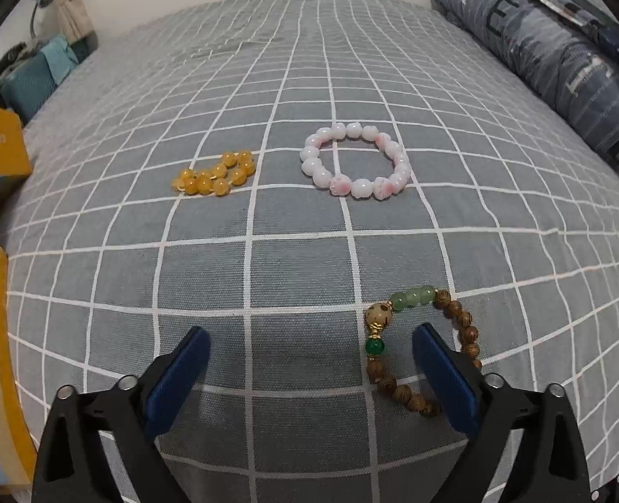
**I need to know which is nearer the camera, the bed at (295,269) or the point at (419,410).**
The point at (419,410).

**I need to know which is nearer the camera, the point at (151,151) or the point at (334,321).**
The point at (334,321).

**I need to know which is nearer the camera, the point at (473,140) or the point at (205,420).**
The point at (205,420).

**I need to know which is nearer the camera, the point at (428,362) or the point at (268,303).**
The point at (428,362).

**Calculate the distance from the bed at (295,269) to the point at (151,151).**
About 16.5 centimeters.

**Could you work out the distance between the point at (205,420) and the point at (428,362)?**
About 9.4 centimeters.

